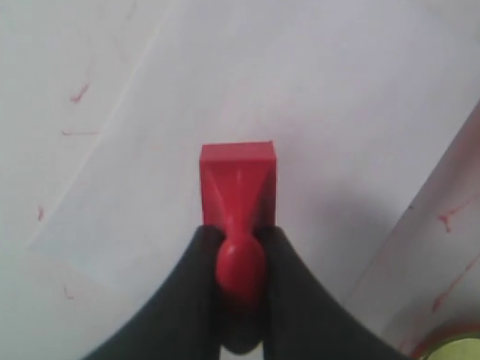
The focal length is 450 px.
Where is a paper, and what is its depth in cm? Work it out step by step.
Location: (306, 57)
Opposite edges: (135, 74), (394, 223)
Size in the image = sqrt((394 - 135)^2 + (223 - 74)^2) = 299 px
True size: about 10.4 cm
Distance = focal length * true size / size in the image = 450 * 10.4 / 299 = 15.7 cm
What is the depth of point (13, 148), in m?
0.160
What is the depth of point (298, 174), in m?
0.158
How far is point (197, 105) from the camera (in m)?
0.154
